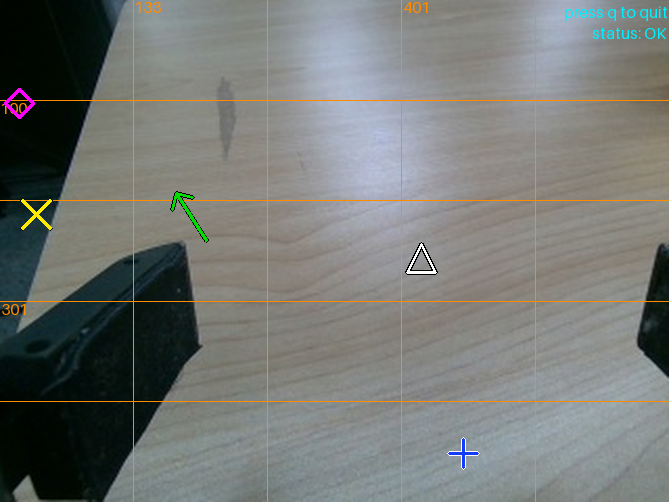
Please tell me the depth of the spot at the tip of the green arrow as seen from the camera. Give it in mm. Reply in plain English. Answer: 224 mm from the camera.
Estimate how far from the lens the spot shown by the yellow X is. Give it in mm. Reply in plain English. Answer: 1376 mm, roughly.
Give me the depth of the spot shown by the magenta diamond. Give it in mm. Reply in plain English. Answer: It's 1382 mm away.
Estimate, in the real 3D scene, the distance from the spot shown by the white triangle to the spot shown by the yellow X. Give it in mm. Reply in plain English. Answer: I'd say 1495 mm.
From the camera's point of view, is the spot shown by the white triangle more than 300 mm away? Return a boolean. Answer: false
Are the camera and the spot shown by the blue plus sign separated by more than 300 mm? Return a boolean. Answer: false
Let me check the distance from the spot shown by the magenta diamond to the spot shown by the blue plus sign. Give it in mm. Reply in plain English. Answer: Just about 1645 mm.
